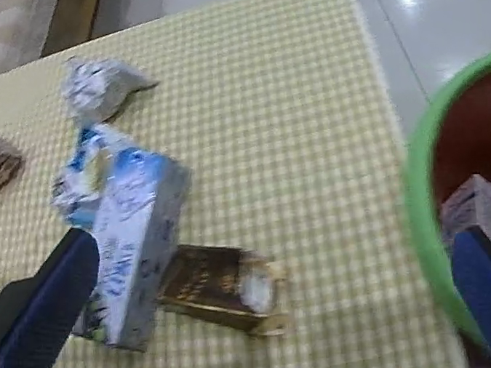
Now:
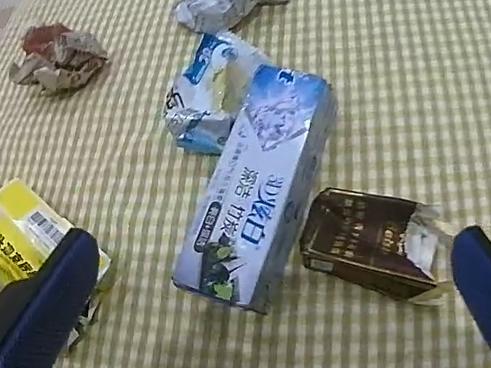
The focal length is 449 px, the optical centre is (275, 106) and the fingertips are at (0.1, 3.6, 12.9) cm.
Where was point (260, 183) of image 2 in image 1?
[119, 247]
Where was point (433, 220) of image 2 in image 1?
[266, 262]
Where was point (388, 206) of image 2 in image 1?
[223, 255]
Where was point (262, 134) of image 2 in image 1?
[120, 207]
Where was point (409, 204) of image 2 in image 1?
[237, 252]
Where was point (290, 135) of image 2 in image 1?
[140, 206]
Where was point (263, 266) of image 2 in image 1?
[126, 313]
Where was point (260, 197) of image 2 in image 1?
[120, 259]
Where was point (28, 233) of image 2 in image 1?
out of view
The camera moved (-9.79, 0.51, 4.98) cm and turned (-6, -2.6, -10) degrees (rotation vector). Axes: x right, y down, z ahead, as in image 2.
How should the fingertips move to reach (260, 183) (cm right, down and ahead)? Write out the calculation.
Match in image 1: (119, 247)
Lens distortion: too large to triangulate
Depth ≈ 24.6 cm
Right of the camera = (x − centre x) × depth ÷ focal length = (260 − 275) × 24.6 ÷ 449 = -0.8 cm
Down from the camera = (y − centre y) × depth ÷ focal length = (183 − 106) × 24.6 ÷ 449 = 4.2 cm
From the fingertips = (right, down, depth) − fingertips = (-0.8, 4.2, 24.6) − (0.1, 3.6, 12.9) = (-0.9, 0.6, 11.7) cm
Would the fingertips close on that exact spot? no
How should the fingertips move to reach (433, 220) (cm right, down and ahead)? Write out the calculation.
Match in image 1: (266, 262)
Lens distortion: too large to triangulate
Depth ≈ 23.6 cm
Right of the camera ≈ 8.9 cm
Down from the camera ≈ 6.4 cm
From the fingertips = (right, down, depth) − fingertips = (8.9, 6.4, 23.6) − (0.1, 3.6, 12.9) = (8.8, 2.8, 10.7) cm
Would the fingertips close on that exact spot? no
